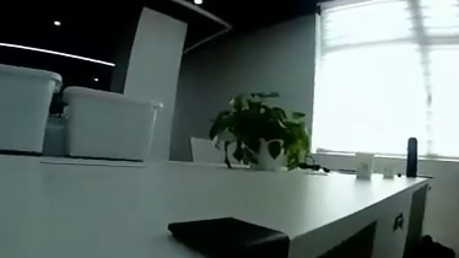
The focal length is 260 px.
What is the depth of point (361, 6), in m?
2.385
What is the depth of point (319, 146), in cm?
259.7
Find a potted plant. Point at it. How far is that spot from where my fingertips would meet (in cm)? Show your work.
Where the fingertips would meet: at (258, 255), depth: about 12.4 cm
Potted plant: at (268, 138), depth: about 100.3 cm
Forward = object depth - fingertip depth = 100.3 - 12.4 = 87.9 cm
Right of the fingertips: about 2.2 cm
Down from the fingertips: about -11.7 cm
Distance = sqrt(forward^2 + right^2 + down^2) = sqrt(87.9^2 + 2.2^2 + (-11.7)^2) = 88.7 cm
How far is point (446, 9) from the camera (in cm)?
177.3
